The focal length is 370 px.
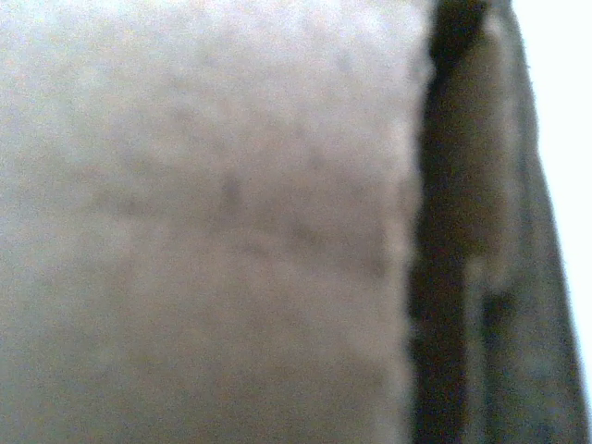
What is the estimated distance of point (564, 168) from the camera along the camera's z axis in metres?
0.204

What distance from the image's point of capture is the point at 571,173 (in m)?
0.203

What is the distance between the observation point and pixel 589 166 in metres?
0.206

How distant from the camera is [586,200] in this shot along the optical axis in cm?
20.0

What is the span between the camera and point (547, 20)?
22.9 cm

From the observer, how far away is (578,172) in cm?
20.4

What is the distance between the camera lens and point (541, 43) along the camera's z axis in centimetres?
22.4

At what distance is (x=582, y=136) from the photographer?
210mm
